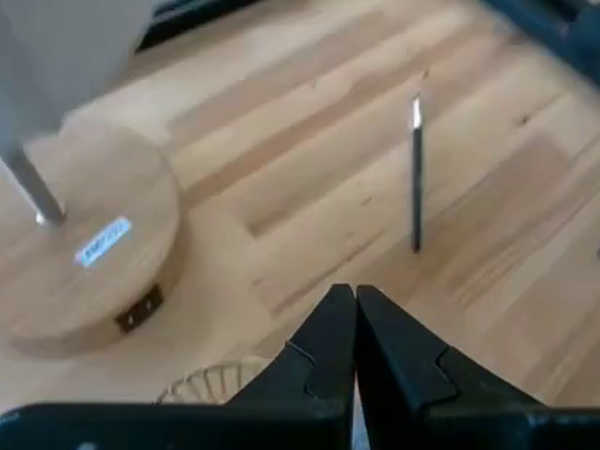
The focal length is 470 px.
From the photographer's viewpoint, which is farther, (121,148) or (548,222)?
(548,222)

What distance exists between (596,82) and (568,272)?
201 mm

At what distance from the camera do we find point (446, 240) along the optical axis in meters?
0.317

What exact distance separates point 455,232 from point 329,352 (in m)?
0.269

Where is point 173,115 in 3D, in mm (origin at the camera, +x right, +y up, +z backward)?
(-91, 79, -344)

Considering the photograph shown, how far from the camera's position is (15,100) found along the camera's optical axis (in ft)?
0.358

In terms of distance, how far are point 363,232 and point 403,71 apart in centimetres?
16.0

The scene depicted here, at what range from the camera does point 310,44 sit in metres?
0.394

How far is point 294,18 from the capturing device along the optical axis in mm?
407

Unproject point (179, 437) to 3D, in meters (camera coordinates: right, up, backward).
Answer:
(-0.009, -0.016, -0.035)

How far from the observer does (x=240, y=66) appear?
1.226ft

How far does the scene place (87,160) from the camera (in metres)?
0.277

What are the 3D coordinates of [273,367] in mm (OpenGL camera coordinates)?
(-4, -20, -67)

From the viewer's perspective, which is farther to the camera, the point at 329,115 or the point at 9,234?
the point at 329,115

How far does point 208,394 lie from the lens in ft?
0.841

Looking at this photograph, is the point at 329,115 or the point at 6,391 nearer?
the point at 6,391

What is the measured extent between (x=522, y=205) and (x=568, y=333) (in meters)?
0.095

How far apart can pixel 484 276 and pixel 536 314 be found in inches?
1.58

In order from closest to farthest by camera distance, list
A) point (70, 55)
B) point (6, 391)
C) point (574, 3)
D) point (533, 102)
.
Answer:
point (70, 55), point (6, 391), point (533, 102), point (574, 3)

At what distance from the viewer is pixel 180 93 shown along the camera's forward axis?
35.4 cm

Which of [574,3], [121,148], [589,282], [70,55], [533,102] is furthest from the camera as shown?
[574,3]

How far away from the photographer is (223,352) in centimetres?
26.7

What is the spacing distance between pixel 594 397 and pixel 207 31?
15.08 inches
